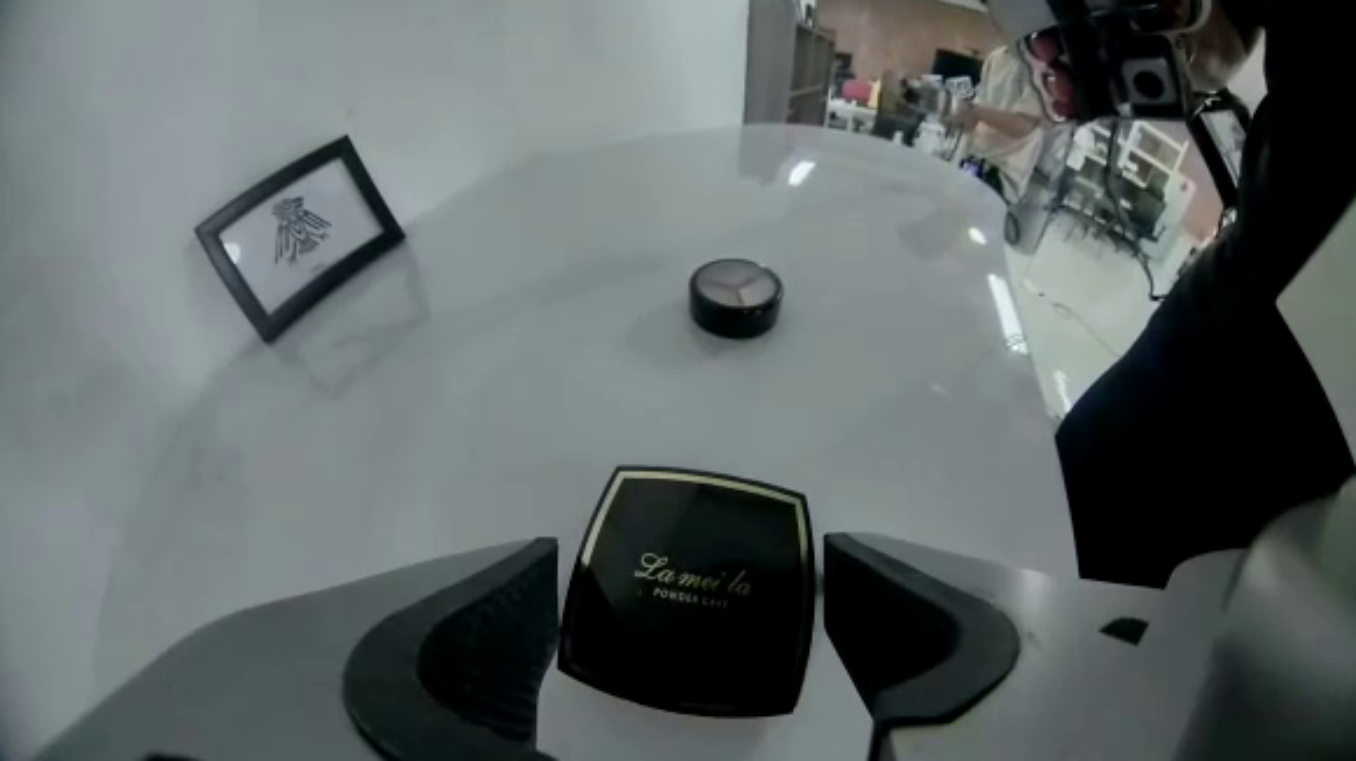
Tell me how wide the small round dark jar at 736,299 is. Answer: 4.6 cm
